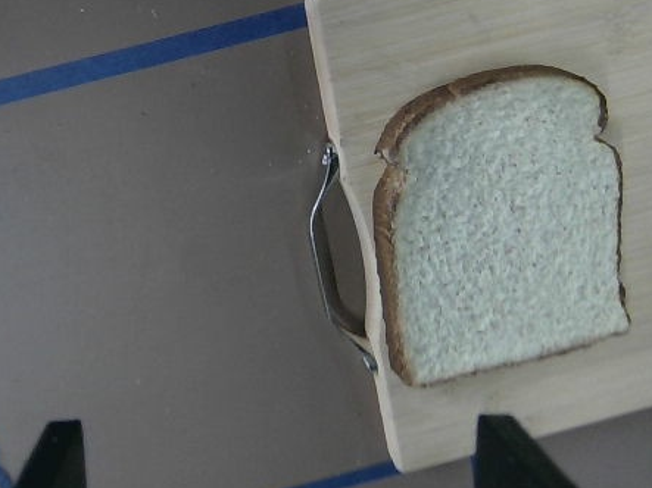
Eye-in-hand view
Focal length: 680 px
The bread has a width of 10.5 centimeters.
